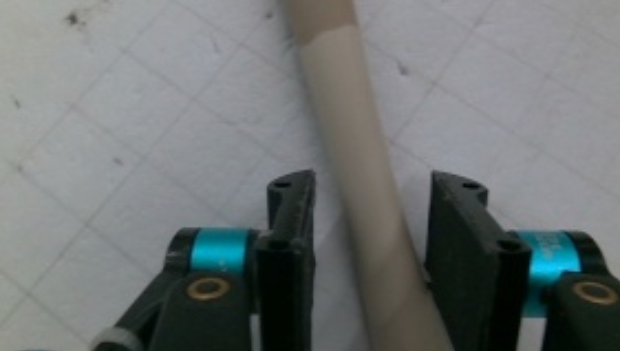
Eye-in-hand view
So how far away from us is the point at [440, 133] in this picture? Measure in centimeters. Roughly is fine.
12cm

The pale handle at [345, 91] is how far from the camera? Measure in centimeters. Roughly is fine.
12cm

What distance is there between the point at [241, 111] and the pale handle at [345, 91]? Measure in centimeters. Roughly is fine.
3cm

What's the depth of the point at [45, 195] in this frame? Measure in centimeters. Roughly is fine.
12cm

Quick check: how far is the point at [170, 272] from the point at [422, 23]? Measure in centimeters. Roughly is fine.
9cm

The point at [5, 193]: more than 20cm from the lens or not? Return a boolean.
false

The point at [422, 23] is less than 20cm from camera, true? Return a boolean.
true

